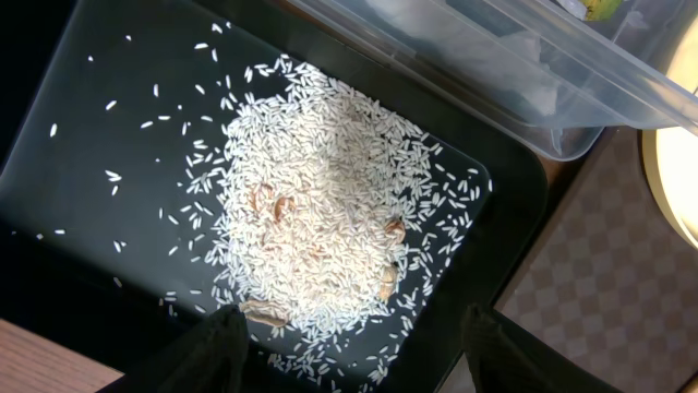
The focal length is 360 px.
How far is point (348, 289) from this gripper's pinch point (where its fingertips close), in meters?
0.11

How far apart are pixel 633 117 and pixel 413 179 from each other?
10.2cm

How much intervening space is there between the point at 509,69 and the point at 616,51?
0.270 feet

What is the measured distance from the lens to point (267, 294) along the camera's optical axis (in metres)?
0.20

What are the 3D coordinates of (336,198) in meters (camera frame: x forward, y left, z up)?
(0.199, 0.009, 0.000)

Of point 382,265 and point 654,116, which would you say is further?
point 382,265

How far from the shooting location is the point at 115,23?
0.614ft

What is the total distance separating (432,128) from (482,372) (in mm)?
143

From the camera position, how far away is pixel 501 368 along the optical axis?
2.71 inches

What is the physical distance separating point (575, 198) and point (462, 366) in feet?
0.40

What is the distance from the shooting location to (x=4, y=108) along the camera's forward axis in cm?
18.3

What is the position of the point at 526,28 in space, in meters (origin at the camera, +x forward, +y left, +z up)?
(0.107, -0.053, 0.051)

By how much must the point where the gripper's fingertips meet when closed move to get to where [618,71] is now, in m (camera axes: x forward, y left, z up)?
(0.008, -0.080, 0.071)

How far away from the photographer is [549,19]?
100mm

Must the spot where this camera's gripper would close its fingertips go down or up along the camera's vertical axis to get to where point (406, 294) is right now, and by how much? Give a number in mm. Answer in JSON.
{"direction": "down", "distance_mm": 24}

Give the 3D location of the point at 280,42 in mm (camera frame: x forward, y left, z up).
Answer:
(190, 38, 83)

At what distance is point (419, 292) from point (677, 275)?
0.16 metres

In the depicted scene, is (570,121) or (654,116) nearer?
(654,116)

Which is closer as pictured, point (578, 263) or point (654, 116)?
point (654, 116)

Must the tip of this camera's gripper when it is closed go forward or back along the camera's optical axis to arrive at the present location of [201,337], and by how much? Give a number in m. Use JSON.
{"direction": "back", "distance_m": 0.018}

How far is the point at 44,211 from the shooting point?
0.647ft

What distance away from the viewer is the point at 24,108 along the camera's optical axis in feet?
0.62

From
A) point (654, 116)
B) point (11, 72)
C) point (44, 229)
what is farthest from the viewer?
point (44, 229)

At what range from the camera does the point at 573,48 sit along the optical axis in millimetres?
104

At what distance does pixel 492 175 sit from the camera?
20.5 centimetres

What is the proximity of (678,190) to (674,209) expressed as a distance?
12mm

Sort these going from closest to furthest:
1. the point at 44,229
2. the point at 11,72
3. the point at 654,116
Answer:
the point at 654,116, the point at 11,72, the point at 44,229
